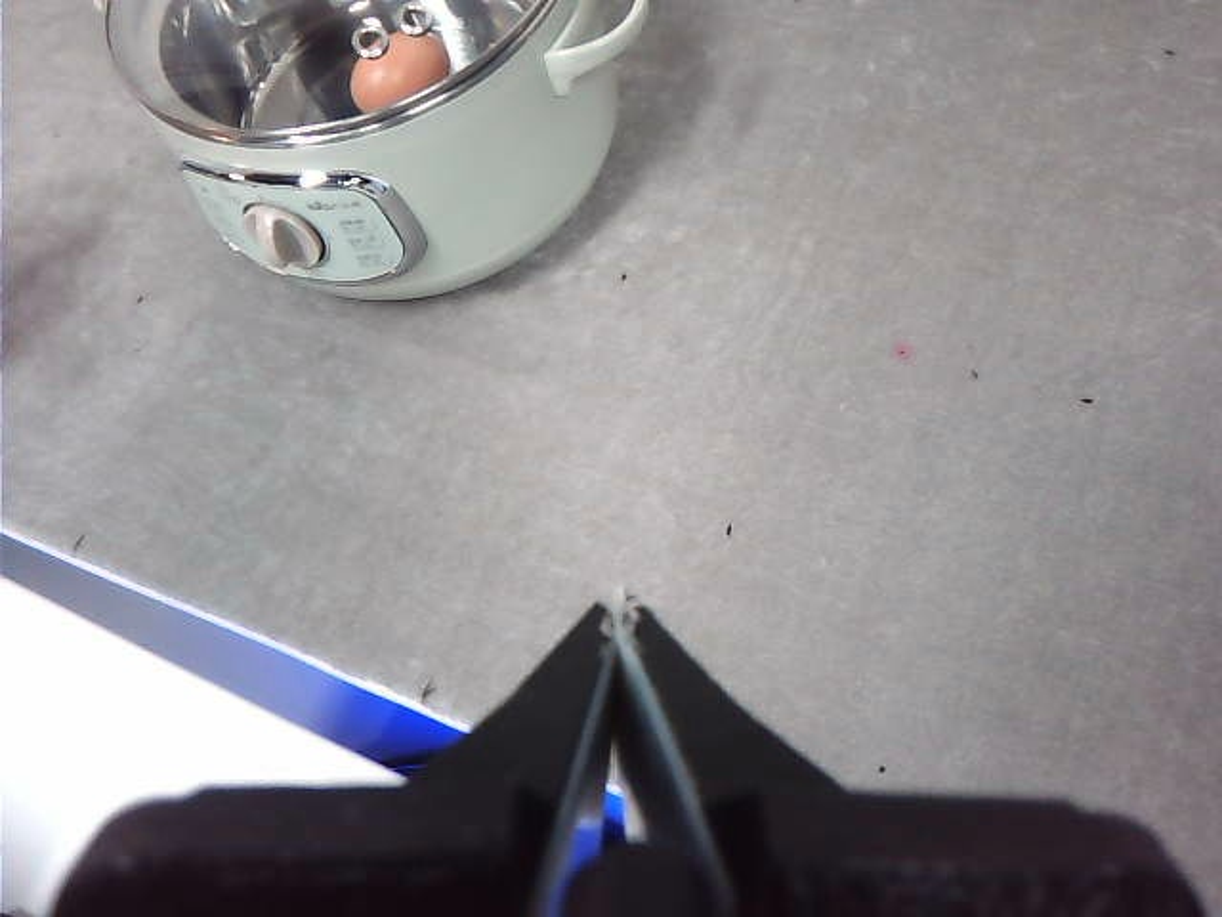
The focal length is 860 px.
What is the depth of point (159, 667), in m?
0.42
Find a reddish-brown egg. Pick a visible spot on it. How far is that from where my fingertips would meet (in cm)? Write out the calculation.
Where the fingertips would meet: pixel (633, 662), depth ~ 12.3 cm
Reddish-brown egg: pixel (396, 75), depth ~ 46.4 cm
Forward = object depth - fingertip depth = 46.4 - 12.3 = 34.1 cm
Right of the fingertips ~ -12.5 cm
Down from the fingertips ~ -23.4 cm
Distance = sqrt(forward**2 + right**2 + down**2) = sqrt(34.1**2 + (-12.5)**2 + (-23.4)**2) = 43.2 cm
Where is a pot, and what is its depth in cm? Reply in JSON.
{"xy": [382, 182], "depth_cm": 39.8}
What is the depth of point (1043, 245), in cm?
45.7
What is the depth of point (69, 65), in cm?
62.6
